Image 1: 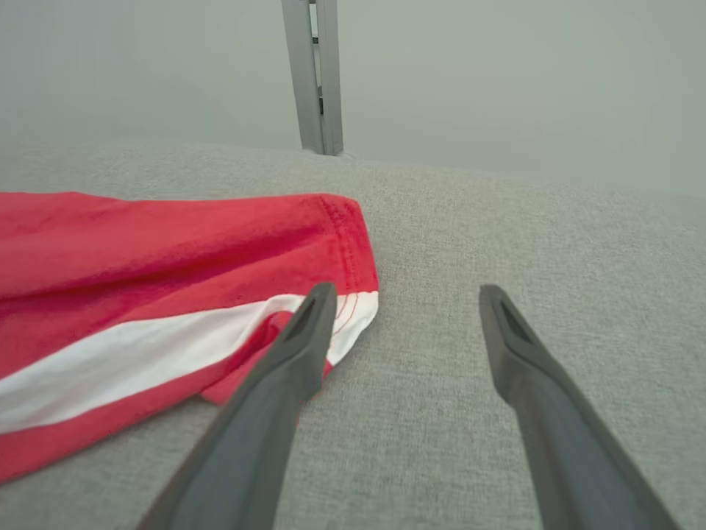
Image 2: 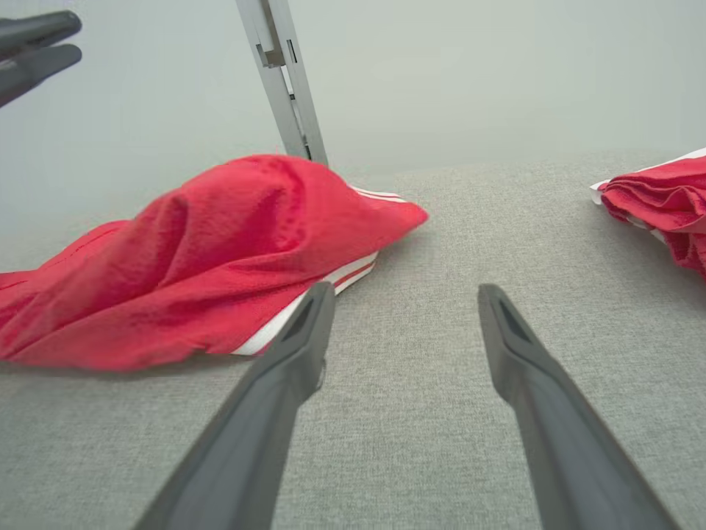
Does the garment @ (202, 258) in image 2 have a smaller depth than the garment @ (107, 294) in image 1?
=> No.
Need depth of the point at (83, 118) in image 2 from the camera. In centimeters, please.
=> Approximately 73.9 cm.
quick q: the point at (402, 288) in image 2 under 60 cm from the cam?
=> Yes.
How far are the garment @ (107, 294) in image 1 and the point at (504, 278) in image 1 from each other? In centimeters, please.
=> Approximately 20.8 cm.
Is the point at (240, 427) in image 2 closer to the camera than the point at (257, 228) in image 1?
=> Yes.
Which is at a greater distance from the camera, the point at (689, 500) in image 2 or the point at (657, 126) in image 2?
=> The point at (657, 126) in image 2.
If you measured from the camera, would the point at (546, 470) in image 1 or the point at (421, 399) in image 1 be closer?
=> The point at (546, 470) in image 1.
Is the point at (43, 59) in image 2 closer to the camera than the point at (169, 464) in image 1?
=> No.
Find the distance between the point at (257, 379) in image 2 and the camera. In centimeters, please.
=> Approximately 7.8 cm.
